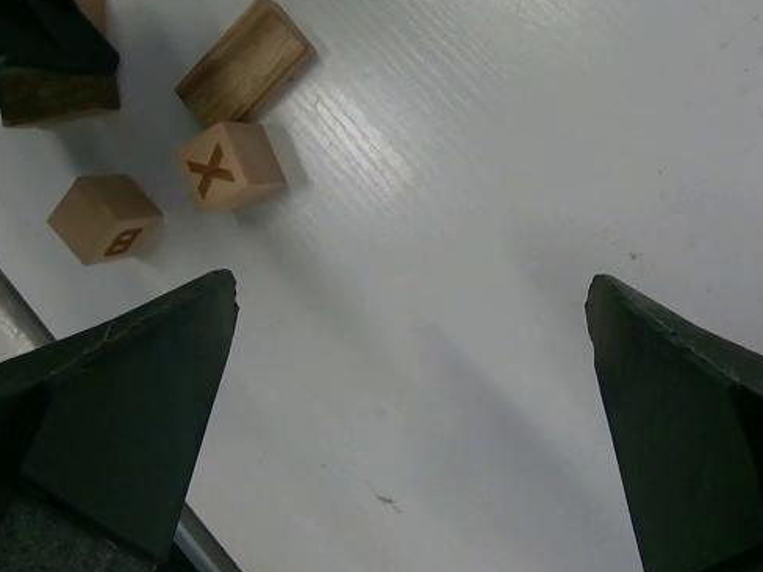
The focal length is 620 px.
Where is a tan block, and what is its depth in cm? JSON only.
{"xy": [103, 218], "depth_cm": 27.3}
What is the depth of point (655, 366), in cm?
10.3
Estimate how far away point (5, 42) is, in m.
0.228
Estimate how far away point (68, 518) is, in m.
0.083
